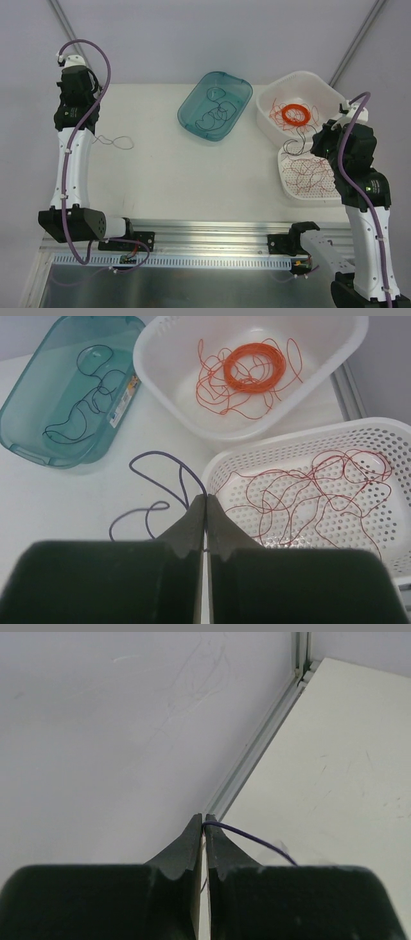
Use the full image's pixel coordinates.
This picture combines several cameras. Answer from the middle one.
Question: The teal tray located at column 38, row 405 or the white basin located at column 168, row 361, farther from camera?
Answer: The teal tray.

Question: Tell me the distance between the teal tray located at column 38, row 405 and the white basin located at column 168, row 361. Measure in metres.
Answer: 0.336 m.

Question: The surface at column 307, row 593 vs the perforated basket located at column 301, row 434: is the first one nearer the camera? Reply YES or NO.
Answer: YES.

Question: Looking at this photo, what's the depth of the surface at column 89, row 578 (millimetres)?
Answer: 31 mm.

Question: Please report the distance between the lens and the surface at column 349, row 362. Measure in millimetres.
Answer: 553 mm.

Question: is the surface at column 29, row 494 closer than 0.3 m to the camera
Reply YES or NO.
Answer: NO.

